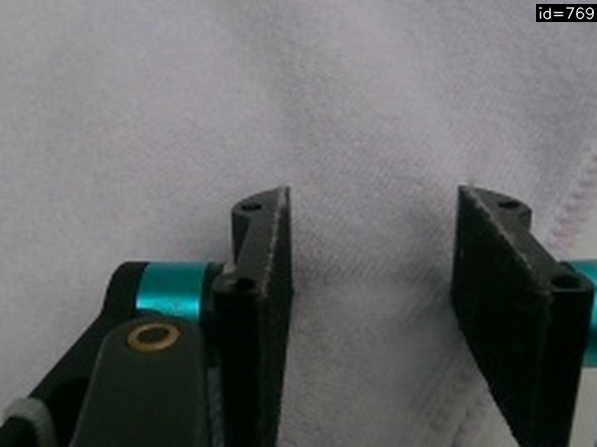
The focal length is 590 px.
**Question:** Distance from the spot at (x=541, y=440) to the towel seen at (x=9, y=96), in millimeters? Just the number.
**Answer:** 120

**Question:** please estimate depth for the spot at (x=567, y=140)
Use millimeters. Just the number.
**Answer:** 119

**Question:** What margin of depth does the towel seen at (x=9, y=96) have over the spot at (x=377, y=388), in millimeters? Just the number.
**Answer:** 36

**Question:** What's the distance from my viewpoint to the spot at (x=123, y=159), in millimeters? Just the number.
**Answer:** 114

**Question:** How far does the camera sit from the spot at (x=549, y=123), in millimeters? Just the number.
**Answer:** 121

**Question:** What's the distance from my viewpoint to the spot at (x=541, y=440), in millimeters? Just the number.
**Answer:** 72

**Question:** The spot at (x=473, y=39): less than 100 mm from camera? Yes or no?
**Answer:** No

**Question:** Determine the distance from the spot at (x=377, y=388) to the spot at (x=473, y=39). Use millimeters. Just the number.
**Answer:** 86

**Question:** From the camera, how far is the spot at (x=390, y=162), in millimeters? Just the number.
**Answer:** 113

